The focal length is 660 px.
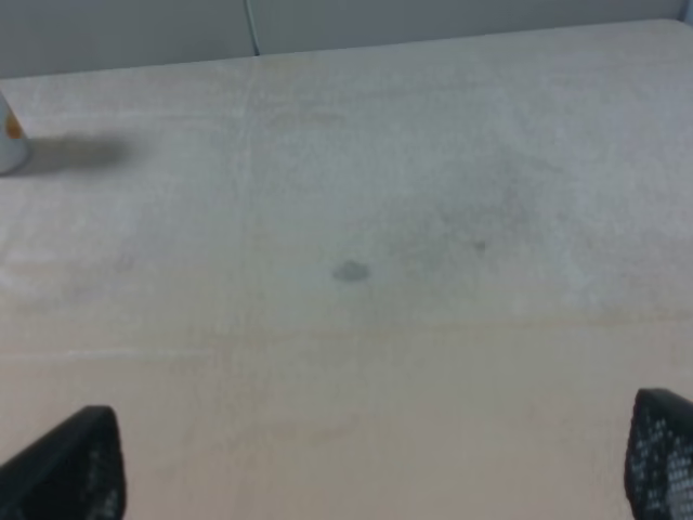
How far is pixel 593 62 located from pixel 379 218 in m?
0.310

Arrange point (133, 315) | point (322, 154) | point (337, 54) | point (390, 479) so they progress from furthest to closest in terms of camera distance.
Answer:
point (337, 54) > point (322, 154) > point (133, 315) > point (390, 479)

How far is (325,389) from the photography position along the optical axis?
42.1cm

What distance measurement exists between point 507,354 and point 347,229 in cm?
16.1

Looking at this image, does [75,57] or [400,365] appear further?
[75,57]

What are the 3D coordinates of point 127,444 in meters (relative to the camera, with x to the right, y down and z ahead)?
(-0.133, 0.110, 0.399)

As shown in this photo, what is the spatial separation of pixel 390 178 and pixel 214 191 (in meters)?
0.148

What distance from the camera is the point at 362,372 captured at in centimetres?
42.8

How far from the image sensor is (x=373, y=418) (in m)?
0.405

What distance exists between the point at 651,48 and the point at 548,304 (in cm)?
37.3

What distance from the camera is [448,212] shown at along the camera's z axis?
20.74 inches

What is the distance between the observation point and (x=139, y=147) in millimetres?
598

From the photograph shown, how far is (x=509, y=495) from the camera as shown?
14.52 inches

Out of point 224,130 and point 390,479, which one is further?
point 224,130

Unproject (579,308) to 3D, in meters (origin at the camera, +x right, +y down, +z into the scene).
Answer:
(0.159, 0.033, 0.457)

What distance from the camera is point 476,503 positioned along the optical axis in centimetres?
36.7

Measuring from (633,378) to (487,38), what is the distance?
1.392ft

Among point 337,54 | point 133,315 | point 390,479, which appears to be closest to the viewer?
point 390,479

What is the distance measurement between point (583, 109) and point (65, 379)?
49.0 centimetres

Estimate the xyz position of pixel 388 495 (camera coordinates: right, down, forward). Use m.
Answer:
(0.022, 0.132, 0.372)

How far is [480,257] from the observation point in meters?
0.493

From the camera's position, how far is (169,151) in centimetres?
59.3

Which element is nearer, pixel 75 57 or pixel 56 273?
pixel 56 273
